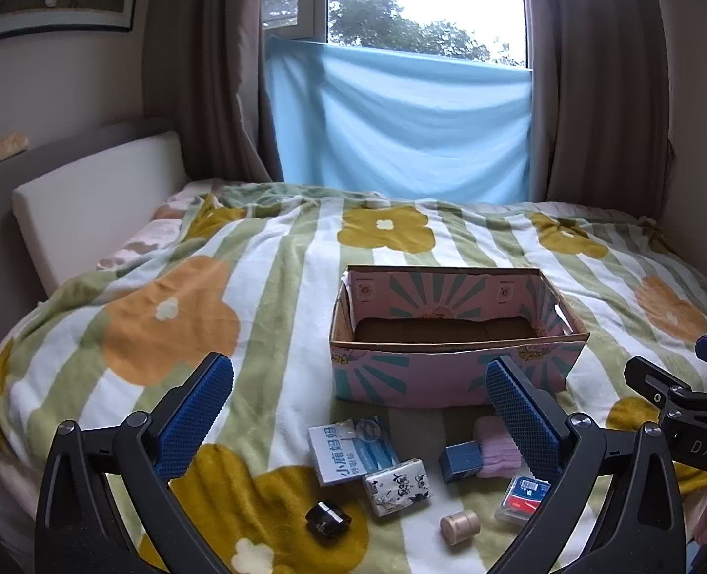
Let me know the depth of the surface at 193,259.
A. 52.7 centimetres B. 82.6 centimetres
A
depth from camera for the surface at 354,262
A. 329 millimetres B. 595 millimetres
B
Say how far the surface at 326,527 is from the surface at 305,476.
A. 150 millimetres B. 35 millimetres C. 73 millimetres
C
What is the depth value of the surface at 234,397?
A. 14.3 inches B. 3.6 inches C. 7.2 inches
A
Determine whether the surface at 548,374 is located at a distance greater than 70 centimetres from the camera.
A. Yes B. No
B
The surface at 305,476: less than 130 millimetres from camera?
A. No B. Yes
A
